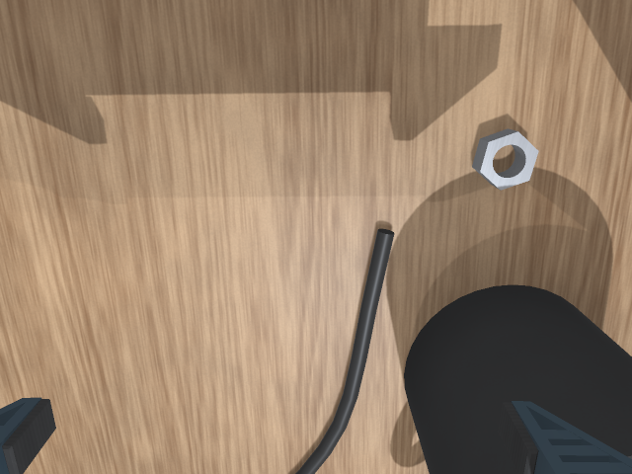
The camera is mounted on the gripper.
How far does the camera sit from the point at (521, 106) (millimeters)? 184
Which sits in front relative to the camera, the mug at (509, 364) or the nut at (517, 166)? mug
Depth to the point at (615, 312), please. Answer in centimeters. 21.2
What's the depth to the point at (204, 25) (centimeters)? 17.4
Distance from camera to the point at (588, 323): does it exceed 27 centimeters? Nope
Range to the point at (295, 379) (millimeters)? 222
